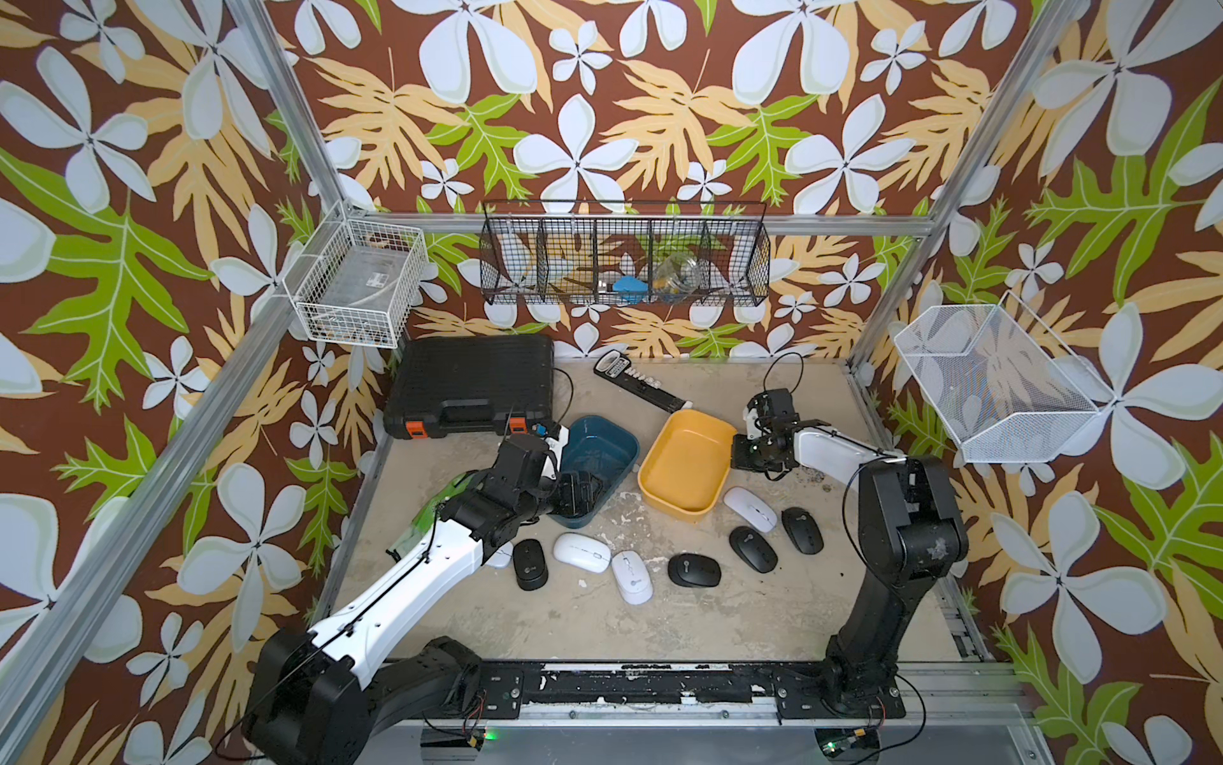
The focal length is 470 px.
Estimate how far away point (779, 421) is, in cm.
80.9
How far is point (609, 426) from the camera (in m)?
1.017
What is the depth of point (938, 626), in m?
0.834
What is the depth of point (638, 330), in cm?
119.0
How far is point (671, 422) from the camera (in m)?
1.034
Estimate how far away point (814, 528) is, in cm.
91.1
